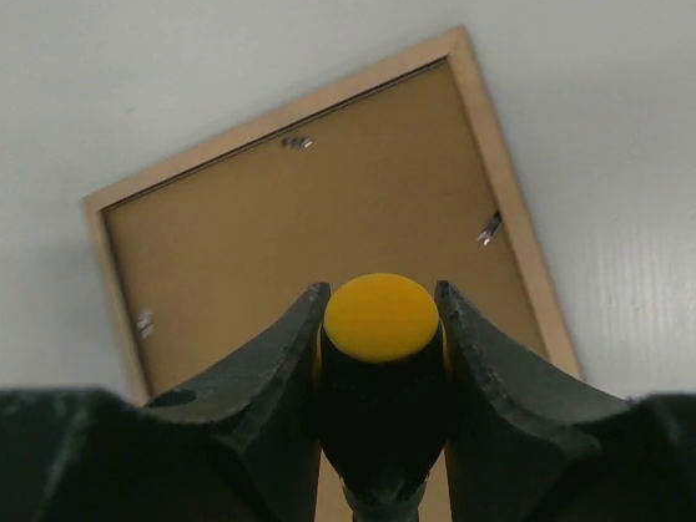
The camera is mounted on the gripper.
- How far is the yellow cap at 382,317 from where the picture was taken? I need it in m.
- approx. 0.106 meters
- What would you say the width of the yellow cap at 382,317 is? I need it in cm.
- approx. 2.2 centimeters
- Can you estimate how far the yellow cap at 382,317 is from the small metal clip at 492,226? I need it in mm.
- approx. 248 millimeters
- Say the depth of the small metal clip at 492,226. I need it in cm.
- approx. 34.3 centimeters
